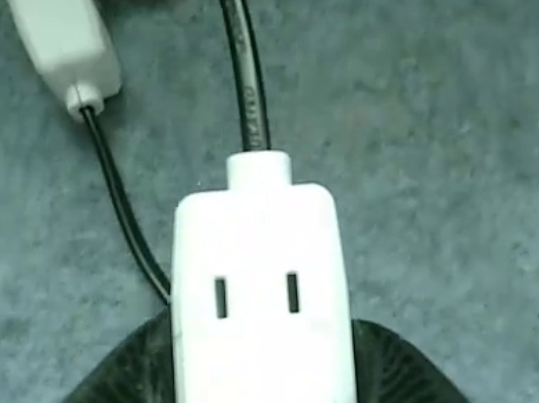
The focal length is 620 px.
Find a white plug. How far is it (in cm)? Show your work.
Location: (263, 341)
Edges: (173, 337), (353, 355)
Size in the image = sqrt((353 - 173)^2 + (355 - 337)^2) = 181 px
Physical size ≈ 3.1 cm
Depth = focal length * physical size / size in the image = 620 * 3.1 / 181 = 10.6 cm
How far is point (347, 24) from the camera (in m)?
0.21
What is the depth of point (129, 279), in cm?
18.5
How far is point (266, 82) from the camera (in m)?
0.20
